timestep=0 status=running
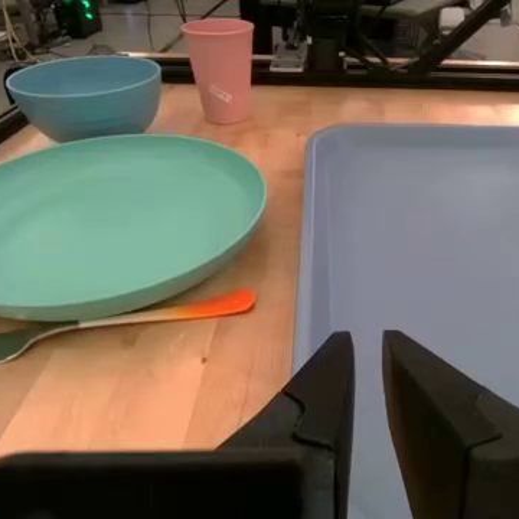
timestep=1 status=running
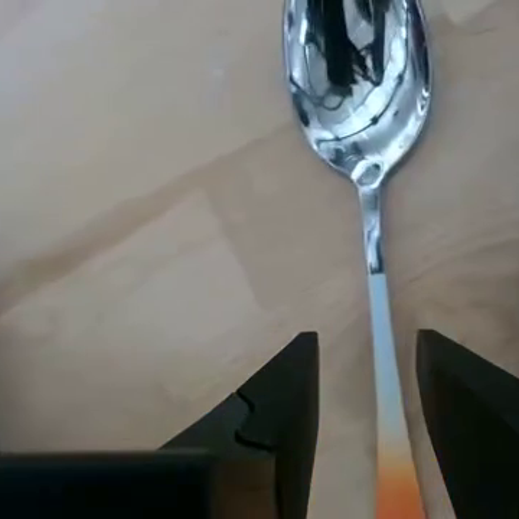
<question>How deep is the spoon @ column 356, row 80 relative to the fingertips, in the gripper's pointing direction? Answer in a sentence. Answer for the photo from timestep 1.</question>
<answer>Looking down the gripper's axis, the fingertips are behind the spoon @ column 356, row 80 by 5.0 cm.</answer>
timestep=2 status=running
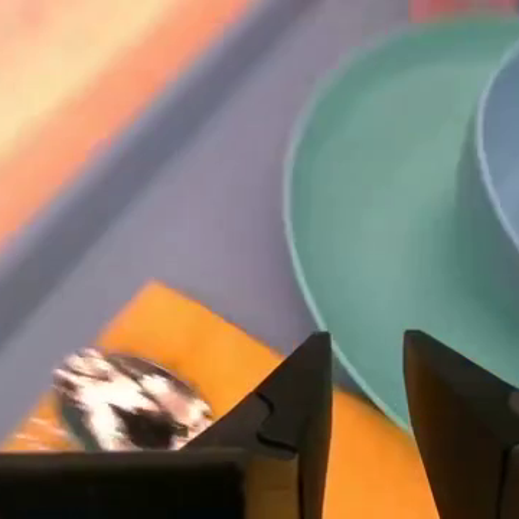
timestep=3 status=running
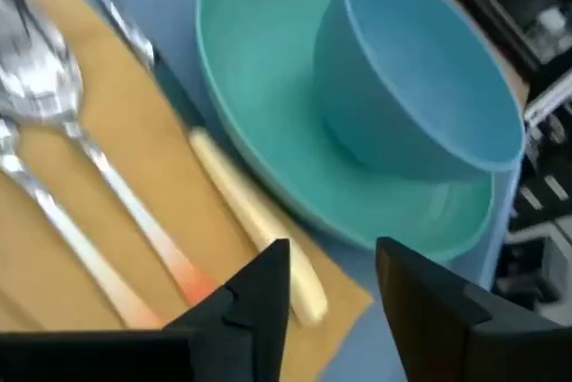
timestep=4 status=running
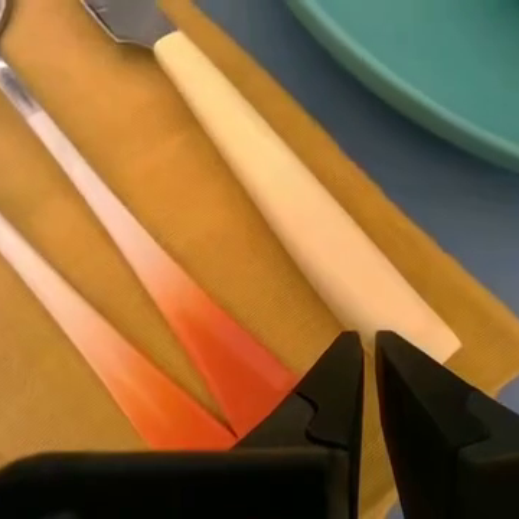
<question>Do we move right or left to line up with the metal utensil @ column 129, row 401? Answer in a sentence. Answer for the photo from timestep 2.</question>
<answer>For alignment with the metal utensil @ column 129, row 401, the direction of travel is left.</answer>
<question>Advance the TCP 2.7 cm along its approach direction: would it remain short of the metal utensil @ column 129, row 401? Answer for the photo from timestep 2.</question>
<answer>yes</answer>
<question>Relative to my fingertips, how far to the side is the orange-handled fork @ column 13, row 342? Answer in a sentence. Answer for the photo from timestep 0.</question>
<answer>The left-right offset of the orange-handled fork @ column 13, row 342 with respect to the end effector is 20.4 cm left.</answer>
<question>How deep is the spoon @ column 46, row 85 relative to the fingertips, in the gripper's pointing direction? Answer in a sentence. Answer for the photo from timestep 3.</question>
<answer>The spoon @ column 46, row 85 lies ahead of the gripper tips, along the gripper axis, by 5.9 cm.</answer>
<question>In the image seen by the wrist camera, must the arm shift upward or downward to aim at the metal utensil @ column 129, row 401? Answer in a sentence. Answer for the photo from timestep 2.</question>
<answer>In my own camera frame, to point at the metal utensil @ column 129, row 401 I have to go down.</answer>
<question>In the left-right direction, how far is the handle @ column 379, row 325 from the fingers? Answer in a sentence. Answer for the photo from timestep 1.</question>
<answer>The arm's lateral step to align the jaws with the handle @ column 379, row 325 is 0.8 cm right.</answer>
